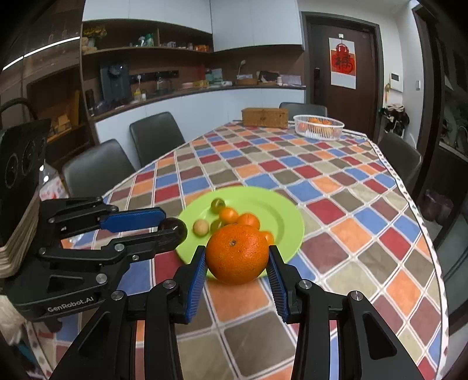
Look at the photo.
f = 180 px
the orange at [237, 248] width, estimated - 4 cm
